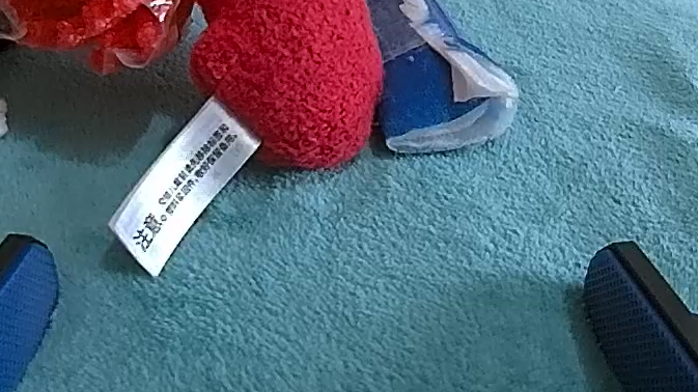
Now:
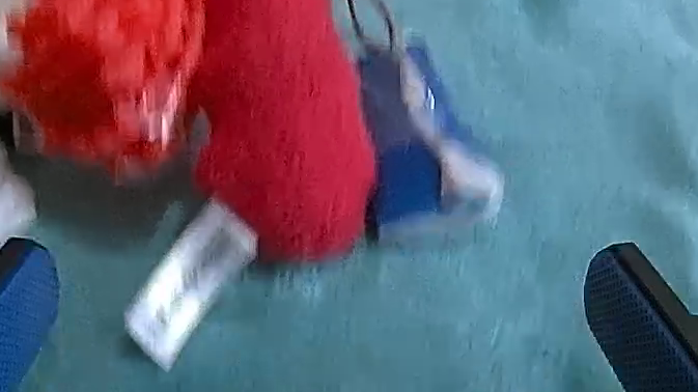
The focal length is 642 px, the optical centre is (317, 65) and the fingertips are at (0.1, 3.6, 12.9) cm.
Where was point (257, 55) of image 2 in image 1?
out of view
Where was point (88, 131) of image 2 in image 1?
[77, 15]
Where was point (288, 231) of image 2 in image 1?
[293, 128]
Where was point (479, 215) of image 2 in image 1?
[492, 126]
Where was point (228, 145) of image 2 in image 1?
[228, 37]
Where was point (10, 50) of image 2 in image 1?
out of view
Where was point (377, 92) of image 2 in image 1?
[376, 7]
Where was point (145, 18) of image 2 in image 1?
out of view
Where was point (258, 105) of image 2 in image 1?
out of view
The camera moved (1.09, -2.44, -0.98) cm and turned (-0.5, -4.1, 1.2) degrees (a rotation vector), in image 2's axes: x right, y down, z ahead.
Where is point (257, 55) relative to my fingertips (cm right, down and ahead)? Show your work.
Match in image 1: out of view, so can't triangulate
Depth by eye ≈ 14.0 cm
Right of the camera = (x − centre x) × depth ÷ focal length = (257 − 317) × 14.0 ÷ 642 = -1.3 cm
Down from the camera = (y − centre y) × depth ÷ focal length = (55 − 65) × 14.0 ÷ 642 = -0.2 cm
From the fingertips = (right, down, depth) − fingertips = (-1.3, -0.2, 14.0) − (0.1, 3.6, 12.9) = (-1.4, -3.8, 1.1) cm
Between the fingers? no
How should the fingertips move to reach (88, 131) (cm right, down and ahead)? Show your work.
Match in image 1: (77, 15)
Lens distortion: small
With the camera's turn undone = (77, 15) rotated by (0.5, 4.1, -1.2) degrees = (127, 15)
Disparity in y = 15 − 131 = -116 px
Pixels from centre = 15 − 65 = -50 px
Depth = (focal length × move down − pixels from centre × move ahead) ÷ disparity = (642 × (-2.44) − (-50) × (-0.98)) ÷ (-116) = (-1566.48 − 49) ÷ (-116) = -1615.48 ÷ (-116) = 13.9 cm
Right of the camera ≈ -5.3 cm
Down from the camera ≈ 1.5 cm
From the fingertips = (right, down, depth) − fingertips = (-5.3, 1.5, 13.9) − (0.1, 3.6, 12.9) = (-5.4, -2.1, 1.0) cm
Between the fingers? no
